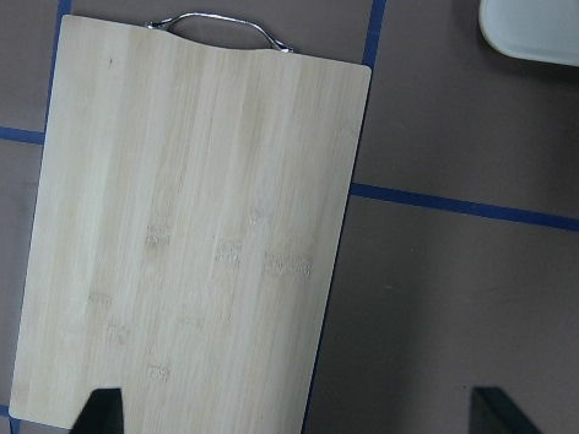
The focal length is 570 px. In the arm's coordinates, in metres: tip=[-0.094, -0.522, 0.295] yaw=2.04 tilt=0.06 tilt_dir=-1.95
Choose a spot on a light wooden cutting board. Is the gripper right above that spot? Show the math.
Light wooden cutting board: pixel (199, 159)
Going straight down, the gripper lands at: (281, 245)
Offset right in the image ≈ -0.064 m
Offset up in the image ≈ 0.069 m
Image right, in the arm's axes = (cos(yaw), sin(yaw)) = (cos(2.04), sin(2.04)) = (-0.452, 0.892)
Image up, in the arm's axes = (-sin(yaw), cos(yaw)) = (-0.892, -0.452)
Move = offset right × image right + offset up × image up = -0.064 × (-0.452, 0.892) + 0.069 × (-0.892, -0.452) = (-0.033, -0.088) m
Goal = tip + move = (-0.094, -0.522) + (-0.033, -0.088) = (-0.127, -0.610) m
Length of the move = √((-0.033)² + (-0.088)²) = 0.094 m
Lined up (within 0.02 m)? 0.094 ≥ 0.02, so no
